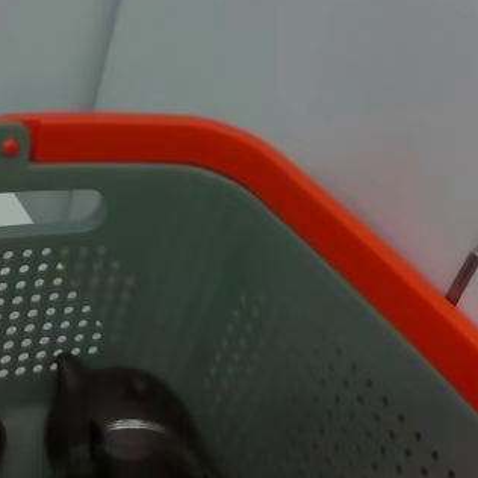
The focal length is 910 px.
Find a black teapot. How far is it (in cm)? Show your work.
Pixel: (124, 450)
Edges: (46, 434), (195, 434)
Span in the image = 195 - 46 = 149 px
True span ≈ 8.0 cm
Distance = focal length · true span / span in the image = 910 · 8.0 / 149 = 48.9 cm
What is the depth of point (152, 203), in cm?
46.4
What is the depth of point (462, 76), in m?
0.393
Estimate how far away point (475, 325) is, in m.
0.383
